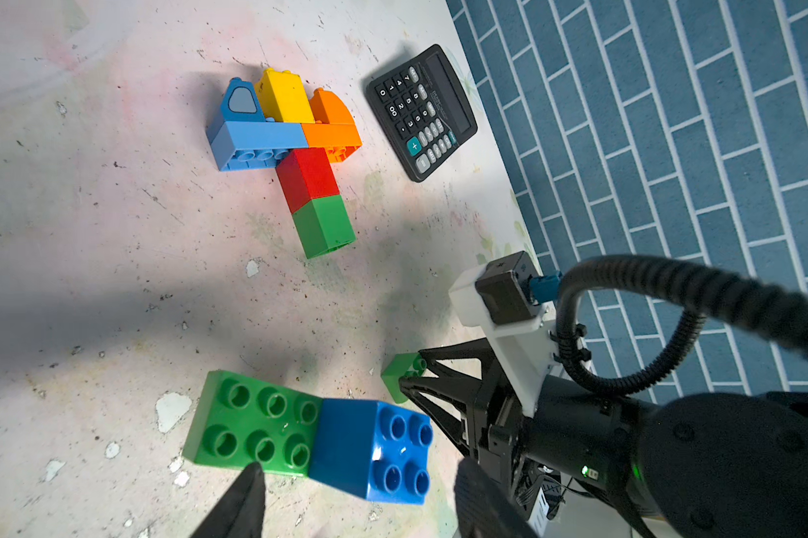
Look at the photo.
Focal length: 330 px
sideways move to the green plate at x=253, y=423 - Left: 42 mm.
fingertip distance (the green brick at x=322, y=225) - 186 mm.
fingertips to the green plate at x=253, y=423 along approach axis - 30 mm.
